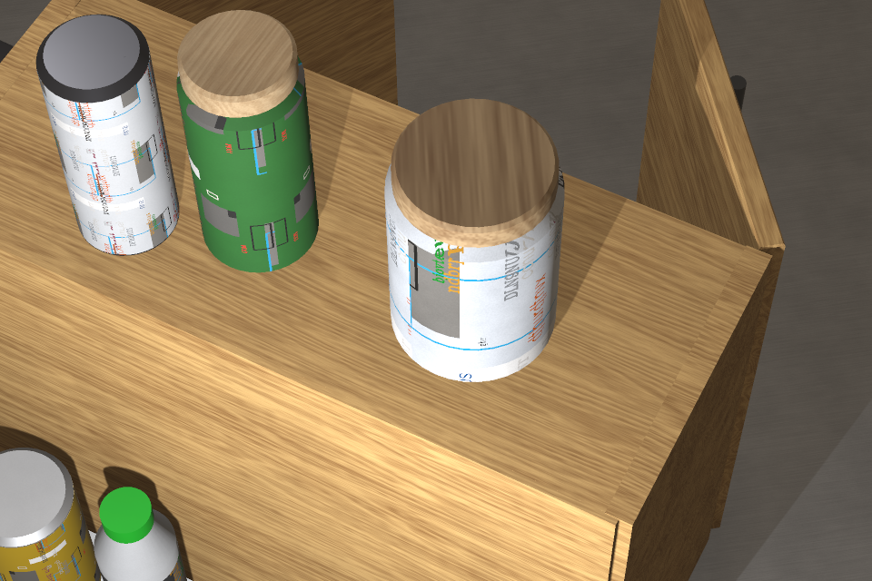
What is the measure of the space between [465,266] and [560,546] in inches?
6.78

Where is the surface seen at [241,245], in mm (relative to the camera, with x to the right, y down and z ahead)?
(-97, -22, 1031)

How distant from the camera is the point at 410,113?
111.3cm

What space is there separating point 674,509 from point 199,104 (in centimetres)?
34.5

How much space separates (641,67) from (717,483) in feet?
1.356

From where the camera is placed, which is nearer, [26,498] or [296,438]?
[296,438]

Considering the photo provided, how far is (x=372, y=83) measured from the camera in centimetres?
141.0

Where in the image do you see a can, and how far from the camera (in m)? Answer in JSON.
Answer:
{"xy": [109, 132], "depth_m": 0.974}

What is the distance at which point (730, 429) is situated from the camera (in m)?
1.198

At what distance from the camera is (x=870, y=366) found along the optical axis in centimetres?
140.0

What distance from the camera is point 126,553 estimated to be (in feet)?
3.935

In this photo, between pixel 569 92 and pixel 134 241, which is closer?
pixel 134 241

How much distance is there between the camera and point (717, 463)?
3.941ft

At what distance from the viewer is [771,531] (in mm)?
1332

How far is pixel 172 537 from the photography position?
1.221 meters

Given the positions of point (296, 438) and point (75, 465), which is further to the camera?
point (75, 465)

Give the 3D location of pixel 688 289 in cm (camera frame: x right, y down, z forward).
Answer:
(12.8, -0.1, 104.9)

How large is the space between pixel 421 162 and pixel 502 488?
174mm

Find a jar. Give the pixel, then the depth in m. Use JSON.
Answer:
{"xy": [248, 140], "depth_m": 0.959}
